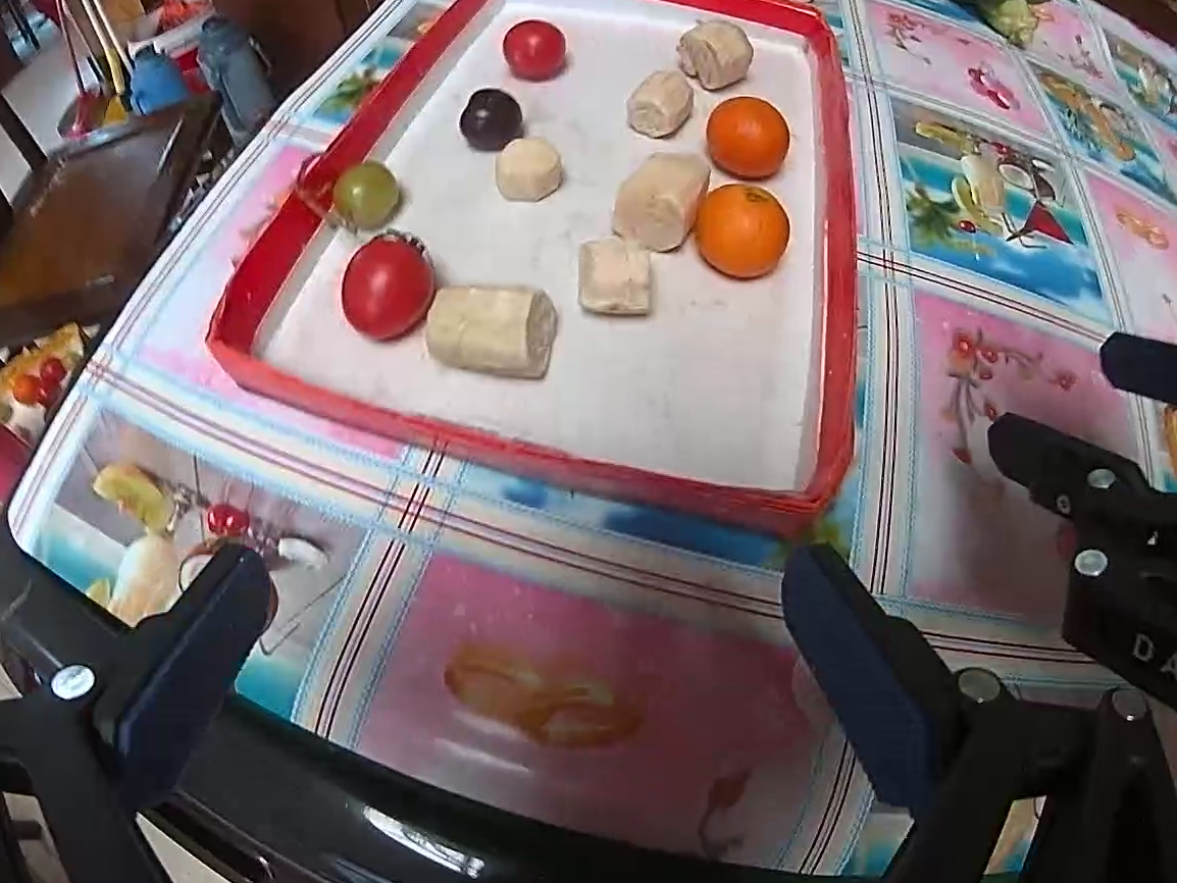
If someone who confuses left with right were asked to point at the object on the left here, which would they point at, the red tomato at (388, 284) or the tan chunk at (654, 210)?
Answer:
The tan chunk.
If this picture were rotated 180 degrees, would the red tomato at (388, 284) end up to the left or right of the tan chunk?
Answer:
Right.
